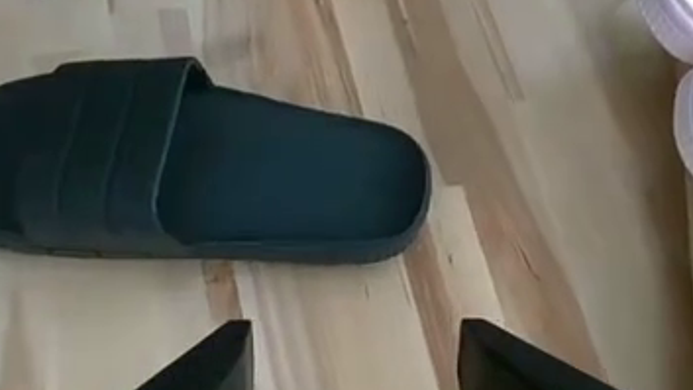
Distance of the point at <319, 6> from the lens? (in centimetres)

Approximately 39.2 cm.

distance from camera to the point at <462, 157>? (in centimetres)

Looks like 36.6 cm.

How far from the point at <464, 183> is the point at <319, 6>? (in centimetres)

Approximately 13.9 cm.

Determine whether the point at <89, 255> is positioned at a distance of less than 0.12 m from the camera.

no

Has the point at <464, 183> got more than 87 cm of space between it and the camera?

no

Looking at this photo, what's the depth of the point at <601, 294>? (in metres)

The depth is 0.346 m.

